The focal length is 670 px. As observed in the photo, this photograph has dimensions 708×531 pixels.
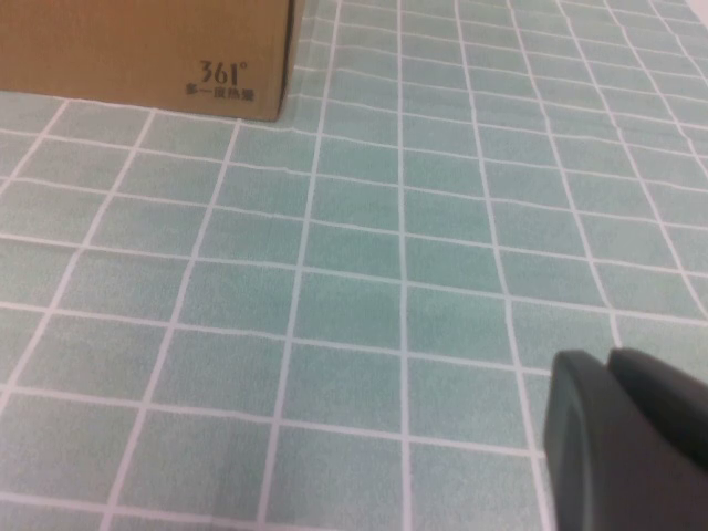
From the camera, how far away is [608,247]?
345 millimetres

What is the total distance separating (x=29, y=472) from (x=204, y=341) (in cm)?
7.7

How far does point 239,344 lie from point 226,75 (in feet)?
0.574

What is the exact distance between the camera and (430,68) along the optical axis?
46.3cm

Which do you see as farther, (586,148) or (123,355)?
(586,148)

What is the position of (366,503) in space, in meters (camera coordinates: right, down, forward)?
(0.005, 0.076, 0.227)

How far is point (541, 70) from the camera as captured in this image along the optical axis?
1.580ft

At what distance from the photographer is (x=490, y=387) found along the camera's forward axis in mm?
270

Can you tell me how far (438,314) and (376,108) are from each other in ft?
0.562

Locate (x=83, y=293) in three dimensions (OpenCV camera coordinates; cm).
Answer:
(-11.1, 0.6, 27.9)

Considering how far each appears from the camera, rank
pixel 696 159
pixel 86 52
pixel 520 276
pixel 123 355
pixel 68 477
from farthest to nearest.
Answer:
1. pixel 696 159
2. pixel 86 52
3. pixel 520 276
4. pixel 123 355
5. pixel 68 477

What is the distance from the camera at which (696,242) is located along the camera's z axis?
0.358 meters

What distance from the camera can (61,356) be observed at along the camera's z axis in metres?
0.255

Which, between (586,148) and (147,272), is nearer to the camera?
(147,272)

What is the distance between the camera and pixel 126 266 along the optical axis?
0.960ft

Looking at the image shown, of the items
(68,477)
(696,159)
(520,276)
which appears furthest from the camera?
(696,159)

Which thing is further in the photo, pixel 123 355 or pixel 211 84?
pixel 211 84

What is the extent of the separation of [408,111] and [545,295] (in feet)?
0.534

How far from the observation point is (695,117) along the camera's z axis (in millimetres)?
459

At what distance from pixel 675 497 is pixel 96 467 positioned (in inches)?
7.80

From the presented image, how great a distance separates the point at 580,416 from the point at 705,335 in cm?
24.3

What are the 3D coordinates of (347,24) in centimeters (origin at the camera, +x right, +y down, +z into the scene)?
(-0.3, -18.7, 49.5)

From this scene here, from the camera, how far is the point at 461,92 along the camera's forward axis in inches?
17.48
